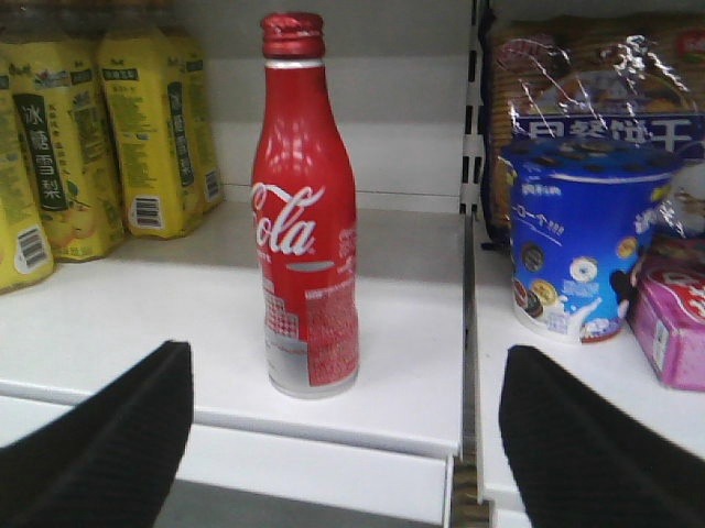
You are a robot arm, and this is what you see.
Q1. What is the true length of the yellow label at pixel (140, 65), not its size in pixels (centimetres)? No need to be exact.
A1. 18

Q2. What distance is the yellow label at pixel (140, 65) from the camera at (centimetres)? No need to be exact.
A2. 45

